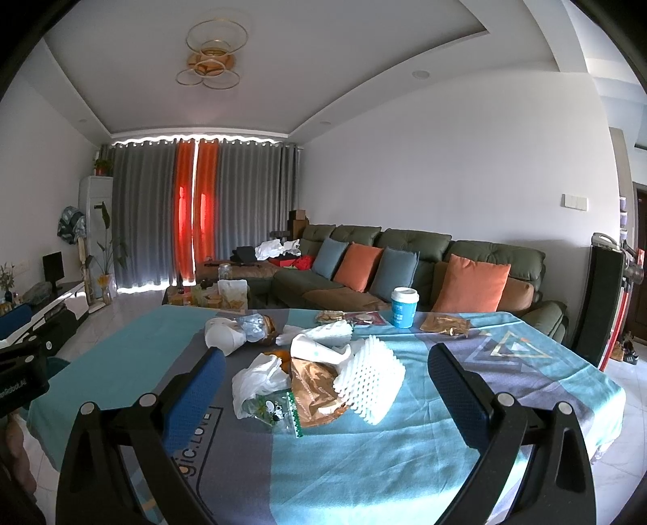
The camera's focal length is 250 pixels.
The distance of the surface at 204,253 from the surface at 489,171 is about 3.80 m.
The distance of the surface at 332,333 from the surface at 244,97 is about 3.09 m.
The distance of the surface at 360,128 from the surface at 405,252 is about 2.00 m.
